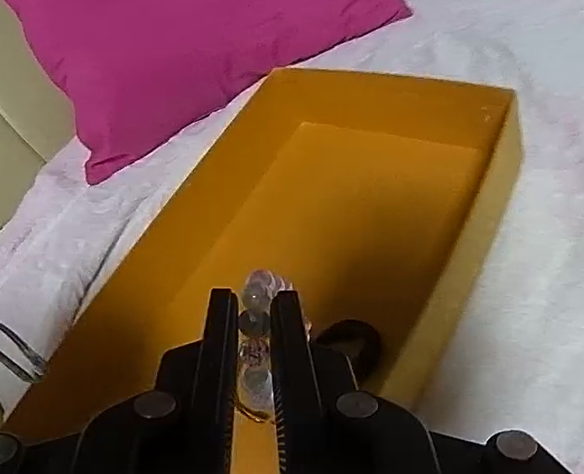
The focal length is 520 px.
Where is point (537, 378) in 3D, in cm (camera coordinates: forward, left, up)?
(25.1, -13.3, -7.9)

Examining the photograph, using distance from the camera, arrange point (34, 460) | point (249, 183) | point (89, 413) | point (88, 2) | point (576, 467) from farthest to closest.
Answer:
point (88, 2) > point (249, 183) > point (89, 413) > point (576, 467) > point (34, 460)

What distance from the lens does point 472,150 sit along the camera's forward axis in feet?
1.148

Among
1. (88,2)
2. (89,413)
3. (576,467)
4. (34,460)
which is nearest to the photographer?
(34,460)

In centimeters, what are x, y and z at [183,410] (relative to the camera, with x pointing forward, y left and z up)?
(8.3, 1.8, -3.0)

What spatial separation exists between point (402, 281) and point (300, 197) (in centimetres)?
11.3

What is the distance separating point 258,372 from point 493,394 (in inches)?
6.89

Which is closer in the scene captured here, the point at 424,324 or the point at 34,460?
the point at 34,460

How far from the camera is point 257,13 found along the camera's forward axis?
481 millimetres

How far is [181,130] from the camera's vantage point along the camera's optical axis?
50.6cm

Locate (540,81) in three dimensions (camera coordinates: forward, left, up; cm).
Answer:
(38.1, -21.0, 12.1)

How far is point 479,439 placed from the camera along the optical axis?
24.4 centimetres

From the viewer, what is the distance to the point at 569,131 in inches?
13.40

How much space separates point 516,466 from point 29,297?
1.566 ft

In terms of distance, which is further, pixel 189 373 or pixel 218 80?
pixel 218 80

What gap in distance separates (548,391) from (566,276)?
0.073m

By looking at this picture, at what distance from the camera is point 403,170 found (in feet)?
1.202

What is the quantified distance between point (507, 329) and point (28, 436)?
31.0 centimetres

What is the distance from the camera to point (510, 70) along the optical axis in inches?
15.75

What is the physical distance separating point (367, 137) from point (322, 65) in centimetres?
14.7

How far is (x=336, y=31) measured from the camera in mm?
511

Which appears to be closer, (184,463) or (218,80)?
(184,463)

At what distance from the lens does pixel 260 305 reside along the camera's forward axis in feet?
0.463
